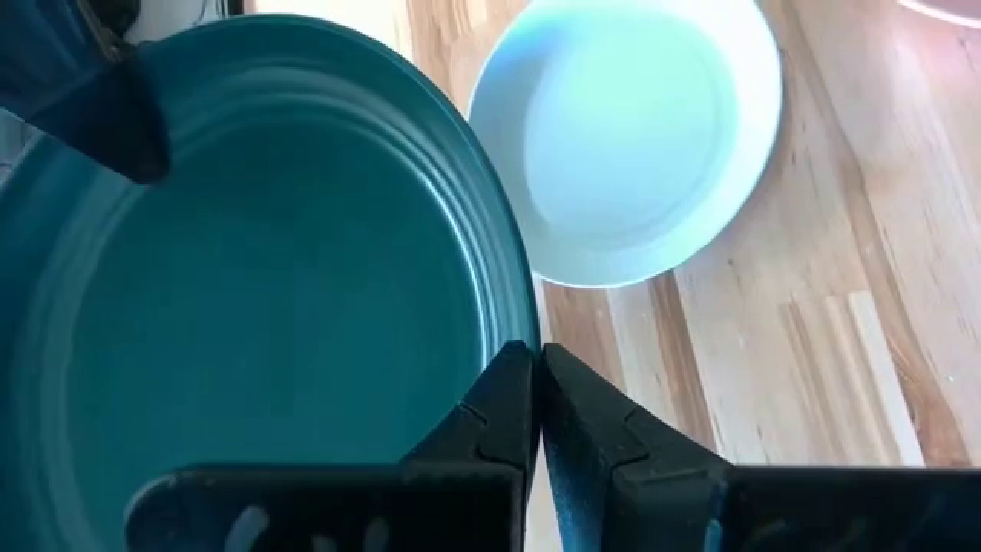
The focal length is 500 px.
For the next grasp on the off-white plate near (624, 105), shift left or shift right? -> Right.
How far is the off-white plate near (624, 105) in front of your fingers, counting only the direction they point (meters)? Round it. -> 0.23 meters.
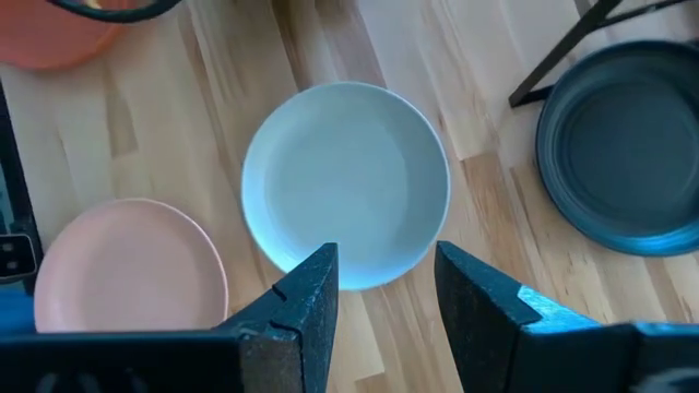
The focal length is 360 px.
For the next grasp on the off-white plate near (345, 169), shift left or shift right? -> Left.
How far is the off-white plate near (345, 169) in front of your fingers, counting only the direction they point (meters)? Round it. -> 0.25 meters.
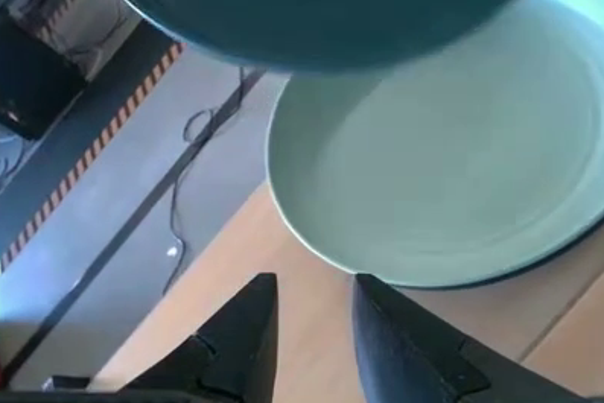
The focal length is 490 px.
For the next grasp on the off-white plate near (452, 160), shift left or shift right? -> Right.
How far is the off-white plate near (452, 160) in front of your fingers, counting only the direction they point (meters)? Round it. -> 0.18 meters.
